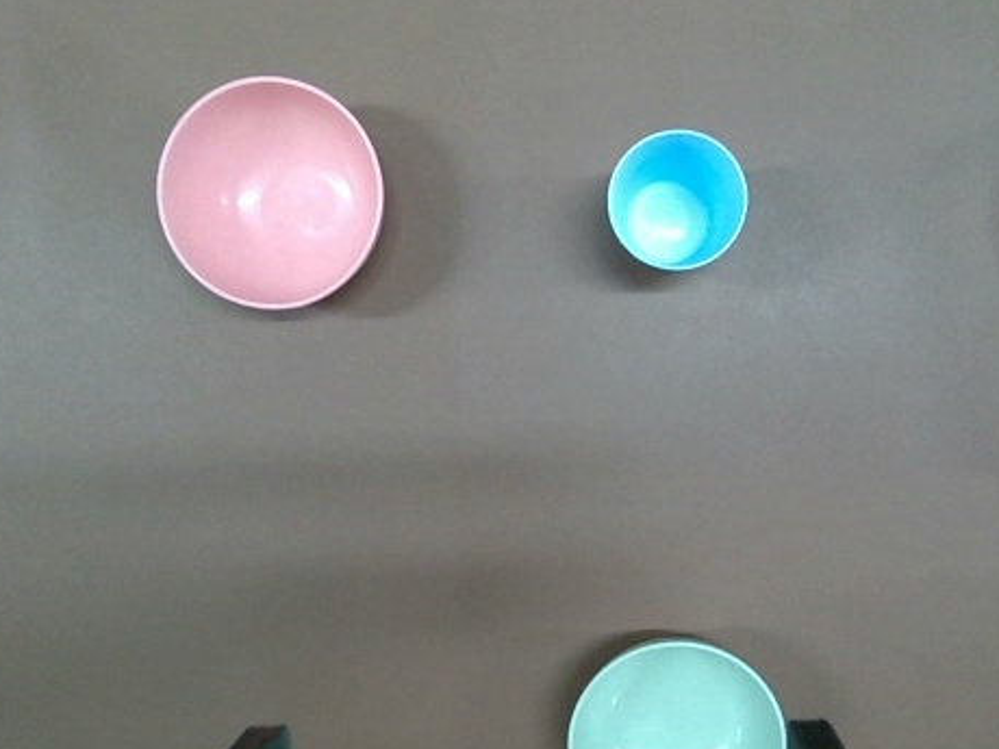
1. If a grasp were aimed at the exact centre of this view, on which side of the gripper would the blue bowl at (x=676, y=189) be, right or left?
right
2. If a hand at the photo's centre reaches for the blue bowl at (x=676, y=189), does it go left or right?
right
